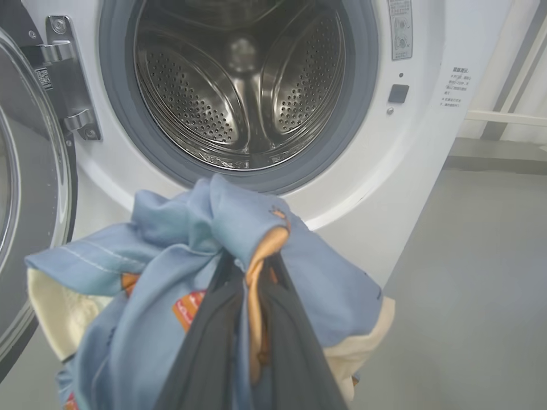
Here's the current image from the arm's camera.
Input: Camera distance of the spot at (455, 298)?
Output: 668 mm
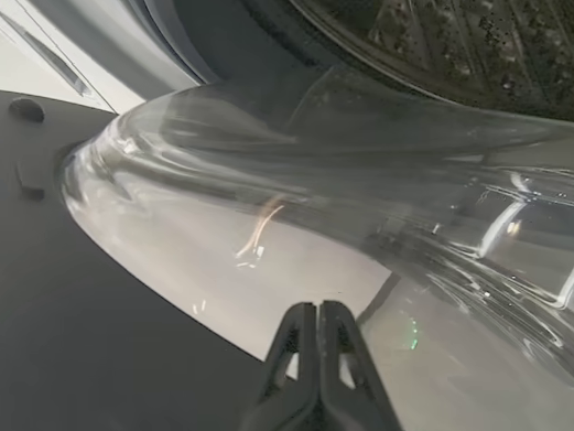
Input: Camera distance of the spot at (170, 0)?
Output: 261 mm
